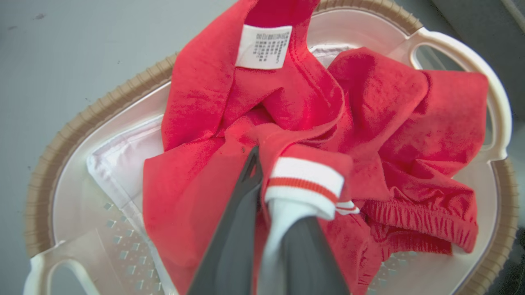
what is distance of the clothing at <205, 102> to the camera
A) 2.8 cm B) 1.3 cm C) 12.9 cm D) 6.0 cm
C) 12.9 cm

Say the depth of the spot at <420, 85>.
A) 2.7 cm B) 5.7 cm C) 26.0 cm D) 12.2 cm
D) 12.2 cm

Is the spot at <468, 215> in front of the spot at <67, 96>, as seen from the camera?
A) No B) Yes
B) Yes

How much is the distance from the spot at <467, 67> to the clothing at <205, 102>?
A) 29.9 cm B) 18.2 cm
B) 18.2 cm

